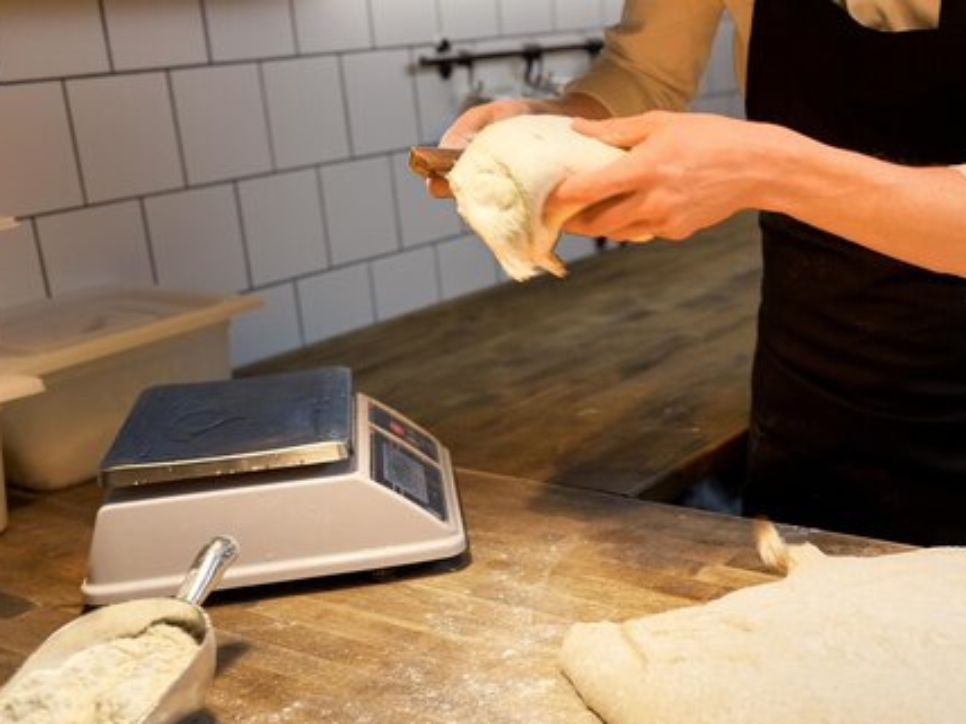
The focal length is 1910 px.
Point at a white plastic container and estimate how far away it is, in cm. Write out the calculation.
Pixel: (100, 368)
Endpoints: (1, 434), (256, 298)
Size in the image = sqrt((256 - 1)^2 + (434 - 298)^2) = 289 px
Real size: about 30.8 cm
Depth = focal length * real size / size in the image = 1910 * 30.8 / 289 = 203.6 cm
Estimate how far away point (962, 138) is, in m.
1.878
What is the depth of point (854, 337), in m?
2.012
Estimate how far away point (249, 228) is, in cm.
246.1
